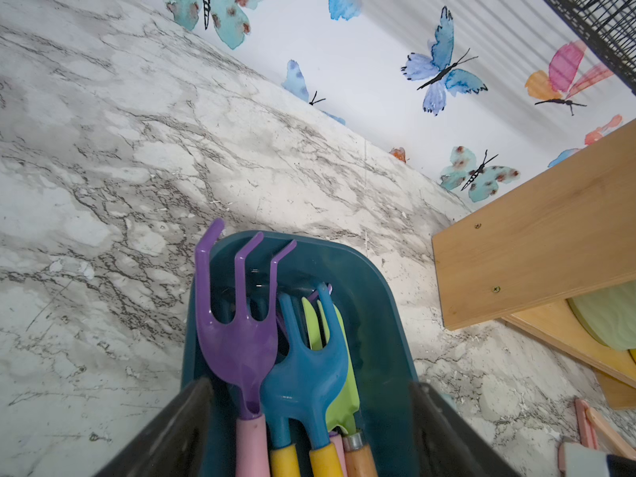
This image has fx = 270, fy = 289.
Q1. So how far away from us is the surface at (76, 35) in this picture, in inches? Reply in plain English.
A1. From the viewpoint of this photo, the surface at (76, 35) is 11.5 in away.

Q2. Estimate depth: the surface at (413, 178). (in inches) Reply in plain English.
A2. The distance from the camera to the surface at (413, 178) is 20.4 in.

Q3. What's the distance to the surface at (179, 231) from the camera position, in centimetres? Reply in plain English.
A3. From the viewpoint of this photo, the surface at (179, 231) is 23.9 cm away.

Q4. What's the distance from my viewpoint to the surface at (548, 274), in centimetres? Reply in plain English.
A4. The camera sees the surface at (548, 274) at a depth of 28.3 cm.

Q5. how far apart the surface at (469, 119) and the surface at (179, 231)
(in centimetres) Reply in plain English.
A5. Straight-line distance, the surface at (469, 119) to the surface at (179, 231): 50.0 cm.

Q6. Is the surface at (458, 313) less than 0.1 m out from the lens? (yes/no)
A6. No.

